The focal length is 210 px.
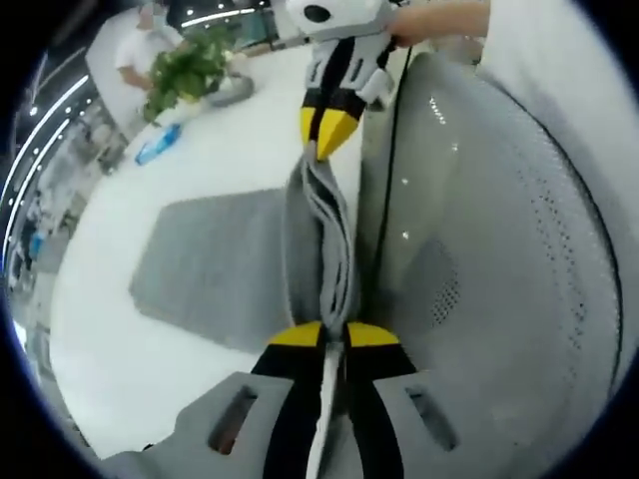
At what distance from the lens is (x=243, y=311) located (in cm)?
18.9

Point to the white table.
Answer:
[130, 349]

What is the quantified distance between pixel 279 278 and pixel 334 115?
0.16 metres

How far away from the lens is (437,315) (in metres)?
0.17

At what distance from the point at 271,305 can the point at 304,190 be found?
11.3 centimetres

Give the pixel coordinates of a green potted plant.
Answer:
[190, 68]

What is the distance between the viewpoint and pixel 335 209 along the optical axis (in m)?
0.16

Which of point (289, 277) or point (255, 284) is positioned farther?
point (255, 284)

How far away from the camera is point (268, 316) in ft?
0.61

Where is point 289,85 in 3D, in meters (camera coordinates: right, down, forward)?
(-0.122, -0.466, 0.531)

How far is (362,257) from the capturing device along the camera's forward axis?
209 millimetres

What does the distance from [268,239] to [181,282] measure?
0.429 feet

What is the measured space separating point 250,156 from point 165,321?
294mm

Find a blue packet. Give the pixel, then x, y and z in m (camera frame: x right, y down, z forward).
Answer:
(158, 144), at (-0.504, -0.270, 0.431)

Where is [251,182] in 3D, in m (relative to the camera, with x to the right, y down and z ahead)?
(-0.115, -0.079, 0.295)

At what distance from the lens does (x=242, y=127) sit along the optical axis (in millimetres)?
406

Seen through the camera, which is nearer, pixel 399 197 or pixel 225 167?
pixel 399 197

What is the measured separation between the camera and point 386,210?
0.772ft

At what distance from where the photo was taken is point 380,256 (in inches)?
8.13

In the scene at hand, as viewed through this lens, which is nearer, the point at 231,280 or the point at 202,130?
the point at 231,280
